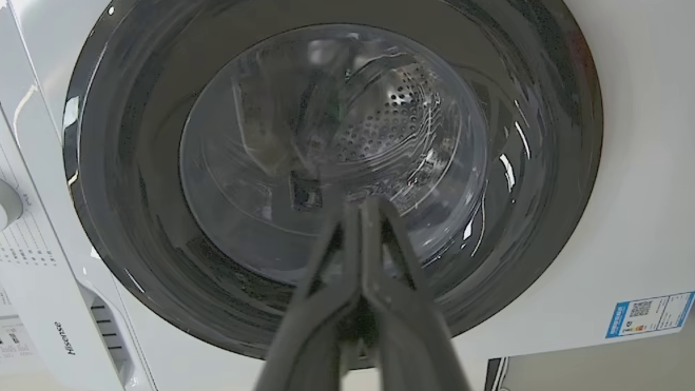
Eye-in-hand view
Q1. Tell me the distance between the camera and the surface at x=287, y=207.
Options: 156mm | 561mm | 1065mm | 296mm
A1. 561mm

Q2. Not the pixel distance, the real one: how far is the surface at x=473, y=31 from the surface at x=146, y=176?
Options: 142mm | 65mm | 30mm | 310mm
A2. 310mm

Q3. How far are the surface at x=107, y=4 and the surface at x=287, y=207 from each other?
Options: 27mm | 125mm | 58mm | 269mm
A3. 269mm

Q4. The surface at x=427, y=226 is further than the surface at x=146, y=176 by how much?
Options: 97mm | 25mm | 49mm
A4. 97mm

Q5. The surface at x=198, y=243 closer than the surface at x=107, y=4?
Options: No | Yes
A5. No

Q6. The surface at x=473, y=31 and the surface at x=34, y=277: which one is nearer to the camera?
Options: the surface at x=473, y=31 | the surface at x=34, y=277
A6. the surface at x=473, y=31

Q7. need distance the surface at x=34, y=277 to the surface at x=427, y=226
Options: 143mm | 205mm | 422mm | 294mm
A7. 422mm

